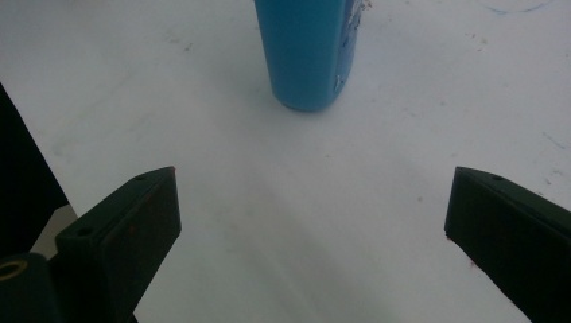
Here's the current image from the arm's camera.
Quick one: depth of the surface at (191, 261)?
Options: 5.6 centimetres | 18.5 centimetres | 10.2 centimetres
18.5 centimetres
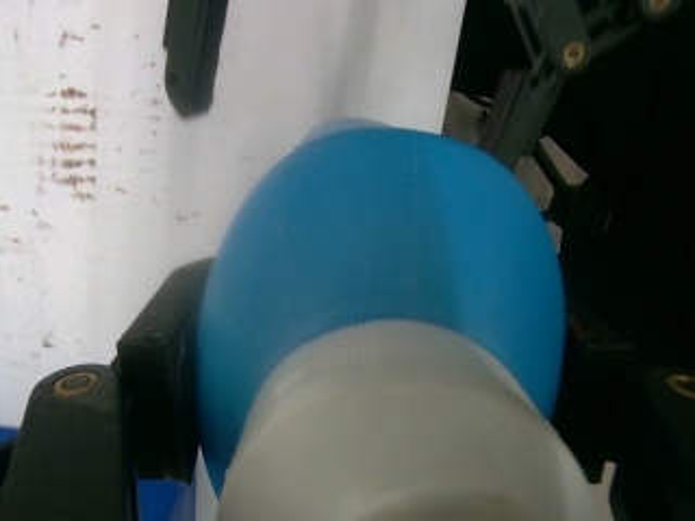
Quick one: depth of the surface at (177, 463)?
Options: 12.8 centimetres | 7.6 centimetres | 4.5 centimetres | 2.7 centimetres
7.6 centimetres
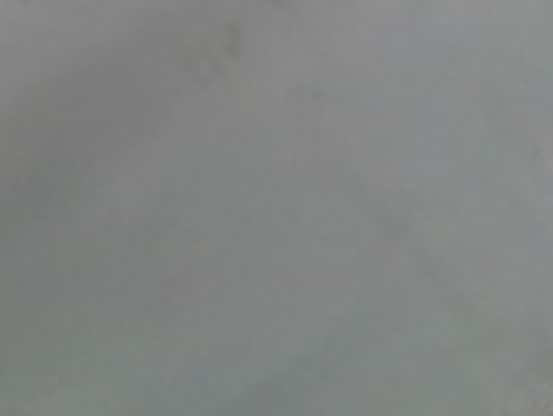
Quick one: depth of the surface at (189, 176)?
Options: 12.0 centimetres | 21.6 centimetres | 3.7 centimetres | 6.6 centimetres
21.6 centimetres
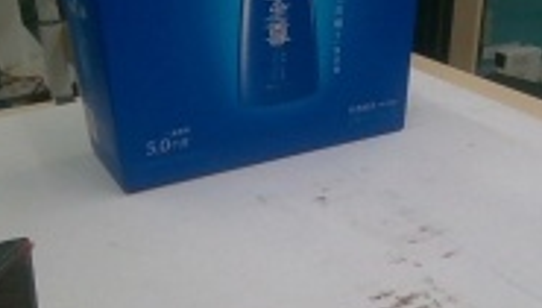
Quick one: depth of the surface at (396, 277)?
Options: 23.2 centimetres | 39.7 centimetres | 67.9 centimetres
39.7 centimetres
